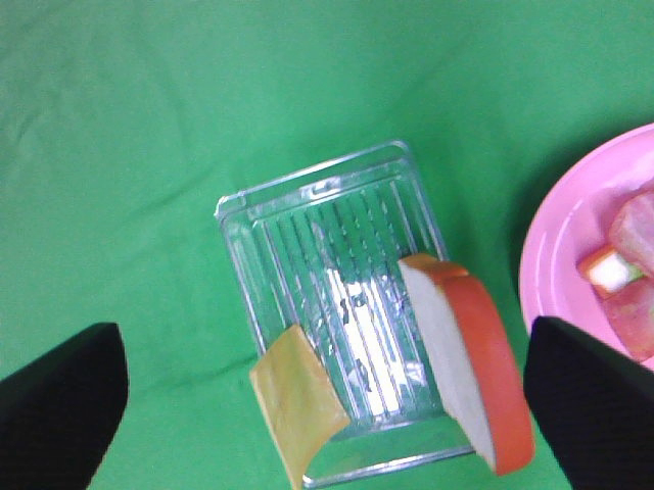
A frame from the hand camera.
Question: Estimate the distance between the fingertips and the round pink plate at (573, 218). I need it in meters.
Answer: ~0.272 meters

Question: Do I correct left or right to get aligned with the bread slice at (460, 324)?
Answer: Right

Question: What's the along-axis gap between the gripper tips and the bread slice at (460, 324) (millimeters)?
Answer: ~92 millimeters

